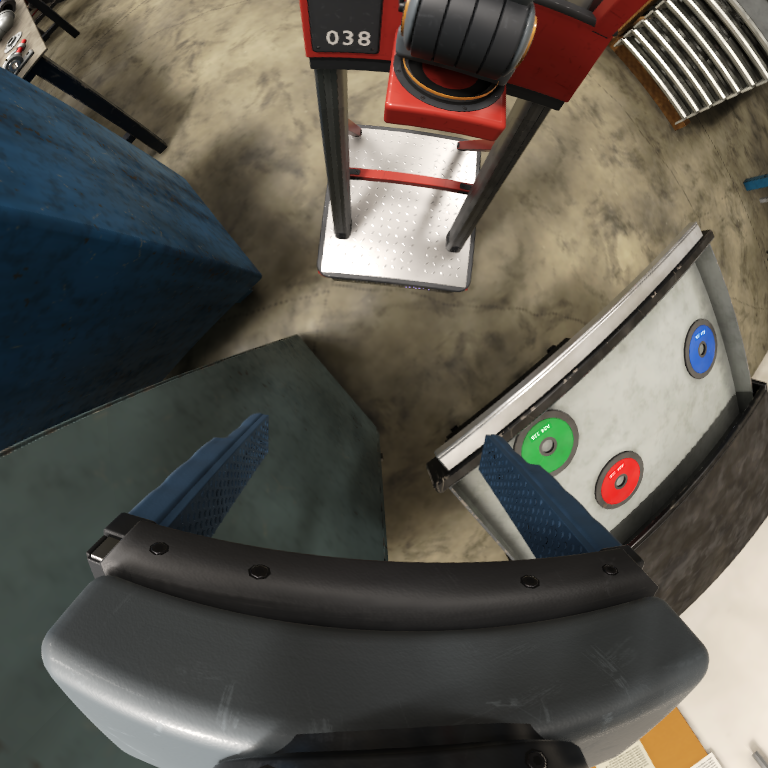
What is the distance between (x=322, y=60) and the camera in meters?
0.385

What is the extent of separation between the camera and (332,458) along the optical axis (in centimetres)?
80.4

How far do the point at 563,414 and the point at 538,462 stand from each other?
3.23 inches

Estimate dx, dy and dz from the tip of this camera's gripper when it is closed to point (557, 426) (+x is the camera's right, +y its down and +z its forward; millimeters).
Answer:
(264, 28, 278)

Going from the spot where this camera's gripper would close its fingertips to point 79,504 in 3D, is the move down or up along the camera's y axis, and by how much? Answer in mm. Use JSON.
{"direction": "down", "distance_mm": 65}

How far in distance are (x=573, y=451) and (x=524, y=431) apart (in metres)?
0.101

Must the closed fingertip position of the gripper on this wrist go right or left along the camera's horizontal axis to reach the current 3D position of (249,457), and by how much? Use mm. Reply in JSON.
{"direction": "left", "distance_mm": 63}

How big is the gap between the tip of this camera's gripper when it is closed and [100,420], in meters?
0.301

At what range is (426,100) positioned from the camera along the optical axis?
1.125ft

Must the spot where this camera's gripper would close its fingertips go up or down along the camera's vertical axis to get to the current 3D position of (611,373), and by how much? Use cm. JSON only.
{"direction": "up", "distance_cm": 5.2}

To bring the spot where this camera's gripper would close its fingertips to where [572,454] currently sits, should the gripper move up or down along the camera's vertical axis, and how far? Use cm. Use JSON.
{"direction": "down", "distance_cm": 7.5}

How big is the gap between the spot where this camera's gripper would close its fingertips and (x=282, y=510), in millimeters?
349

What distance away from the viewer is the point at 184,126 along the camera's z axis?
3.757 feet

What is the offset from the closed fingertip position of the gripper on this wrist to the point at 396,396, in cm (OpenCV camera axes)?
(5.5, 1.5, 123.5)

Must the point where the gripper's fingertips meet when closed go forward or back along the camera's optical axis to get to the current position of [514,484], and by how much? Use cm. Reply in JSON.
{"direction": "back", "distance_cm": 5.0}

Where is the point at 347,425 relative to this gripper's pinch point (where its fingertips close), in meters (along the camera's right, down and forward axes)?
(-0.111, 0.095, 0.901)

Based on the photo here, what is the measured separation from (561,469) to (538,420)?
0.100 m

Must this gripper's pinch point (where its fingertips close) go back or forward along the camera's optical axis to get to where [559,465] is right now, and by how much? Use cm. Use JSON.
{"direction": "forward", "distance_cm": 29.2}

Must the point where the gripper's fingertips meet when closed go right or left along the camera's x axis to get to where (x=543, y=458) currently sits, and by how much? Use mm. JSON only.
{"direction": "right", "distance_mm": 247}

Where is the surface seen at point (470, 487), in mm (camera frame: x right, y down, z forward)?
(130, 155, 504)
